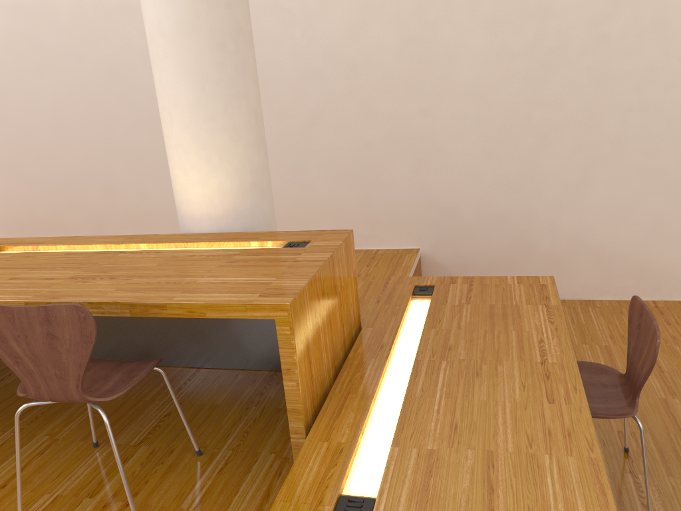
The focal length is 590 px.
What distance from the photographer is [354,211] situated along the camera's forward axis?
4116 millimetres

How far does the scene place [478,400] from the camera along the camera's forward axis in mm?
1734

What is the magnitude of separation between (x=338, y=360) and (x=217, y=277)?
0.52 metres

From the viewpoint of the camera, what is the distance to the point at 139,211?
454 centimetres

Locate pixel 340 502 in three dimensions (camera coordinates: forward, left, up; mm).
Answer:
(1376, -1, -576)

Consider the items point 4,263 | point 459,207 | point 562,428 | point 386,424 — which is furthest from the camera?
point 459,207

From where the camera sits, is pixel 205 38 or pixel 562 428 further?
pixel 205 38

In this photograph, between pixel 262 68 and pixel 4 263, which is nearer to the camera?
pixel 4 263

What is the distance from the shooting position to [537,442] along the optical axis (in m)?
1.52

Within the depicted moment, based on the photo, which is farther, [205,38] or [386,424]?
[205,38]

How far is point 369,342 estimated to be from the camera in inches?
85.5

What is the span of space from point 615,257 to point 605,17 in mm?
1452

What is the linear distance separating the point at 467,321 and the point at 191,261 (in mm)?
1056

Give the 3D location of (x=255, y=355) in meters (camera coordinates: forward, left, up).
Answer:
(2.52, 0.36, -0.43)

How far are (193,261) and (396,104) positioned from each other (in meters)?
2.23

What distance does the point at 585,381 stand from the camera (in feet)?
7.28

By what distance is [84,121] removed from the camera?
4423 mm

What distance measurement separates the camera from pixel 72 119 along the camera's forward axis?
4.44 meters

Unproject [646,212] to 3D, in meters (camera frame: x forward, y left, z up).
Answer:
(3.66, -1.90, 0.27)

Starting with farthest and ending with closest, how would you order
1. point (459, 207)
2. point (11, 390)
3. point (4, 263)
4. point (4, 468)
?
point (459, 207) > point (11, 390) > point (4, 263) > point (4, 468)

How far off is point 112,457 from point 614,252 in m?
3.16

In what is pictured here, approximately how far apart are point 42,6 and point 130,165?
1258 millimetres

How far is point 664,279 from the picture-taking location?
3751mm
